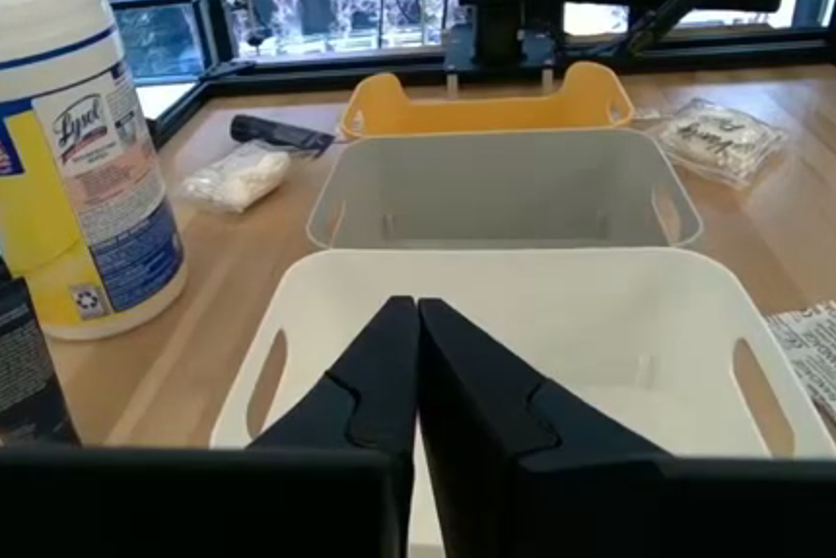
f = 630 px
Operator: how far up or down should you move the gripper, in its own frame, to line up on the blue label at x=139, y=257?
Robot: 0.104 meters down.
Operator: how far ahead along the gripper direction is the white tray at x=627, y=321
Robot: 0.159 meters.
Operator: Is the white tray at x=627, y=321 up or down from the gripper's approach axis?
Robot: Down.
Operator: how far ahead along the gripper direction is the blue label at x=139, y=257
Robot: 0.264 meters.
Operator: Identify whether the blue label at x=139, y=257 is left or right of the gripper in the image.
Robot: Left.
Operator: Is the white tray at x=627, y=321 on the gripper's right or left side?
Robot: Right.
